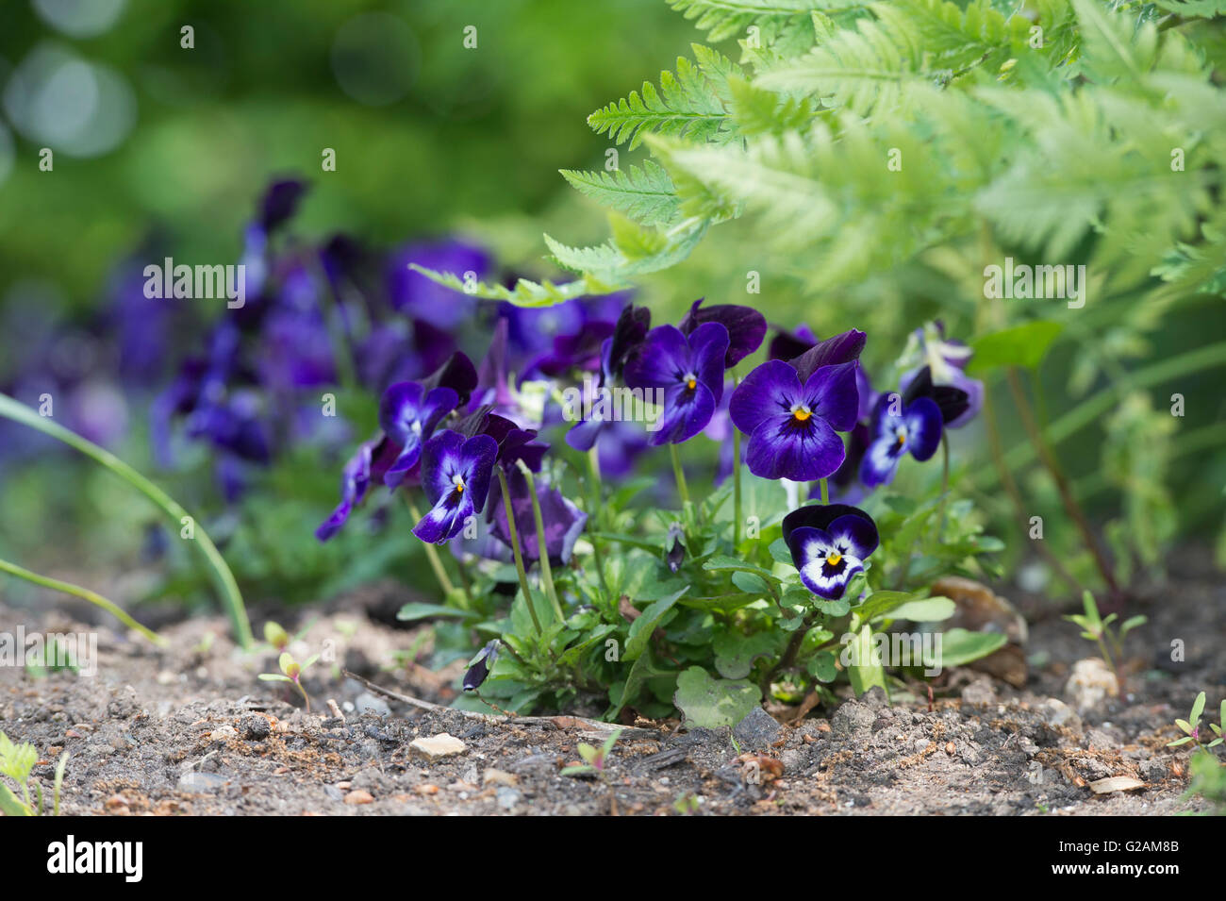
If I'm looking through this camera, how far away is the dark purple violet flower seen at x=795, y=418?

around 0.428 meters

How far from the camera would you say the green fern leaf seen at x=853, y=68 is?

around 0.404 meters

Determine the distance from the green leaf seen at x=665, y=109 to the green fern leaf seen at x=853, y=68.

around 0.062 meters

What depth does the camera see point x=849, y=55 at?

around 0.405 meters

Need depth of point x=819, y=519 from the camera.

around 0.425 meters

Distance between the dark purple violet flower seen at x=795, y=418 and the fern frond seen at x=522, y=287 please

around 0.083 meters

